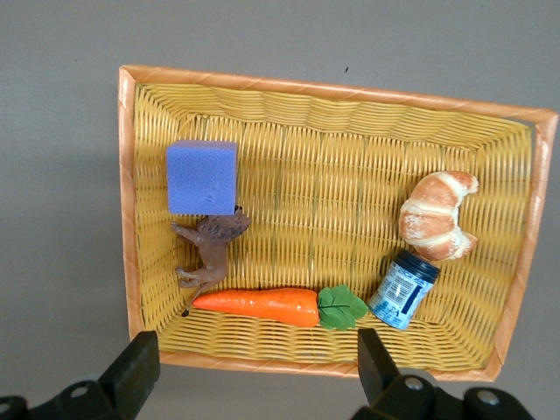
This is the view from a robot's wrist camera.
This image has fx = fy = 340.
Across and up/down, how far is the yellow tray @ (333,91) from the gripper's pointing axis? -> The alignment correction needed for the yellow tray @ (333,91) in the gripper's own frame is 5.6cm to the right and 14.6cm up.
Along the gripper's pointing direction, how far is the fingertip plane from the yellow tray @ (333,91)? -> I'd say 14.0cm.
